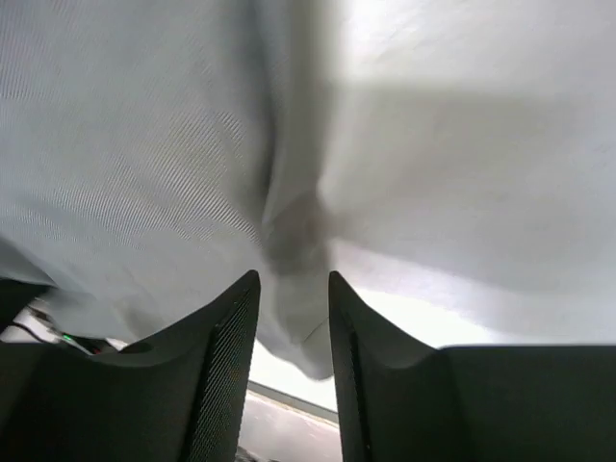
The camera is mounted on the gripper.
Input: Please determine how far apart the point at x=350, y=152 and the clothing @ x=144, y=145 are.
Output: 3.2in
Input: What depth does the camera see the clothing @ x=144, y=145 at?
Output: 5.9in
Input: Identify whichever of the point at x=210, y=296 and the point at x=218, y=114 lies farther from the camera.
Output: the point at x=210, y=296
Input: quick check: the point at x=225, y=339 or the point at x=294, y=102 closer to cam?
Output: the point at x=225, y=339
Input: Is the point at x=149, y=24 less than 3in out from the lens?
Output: nope
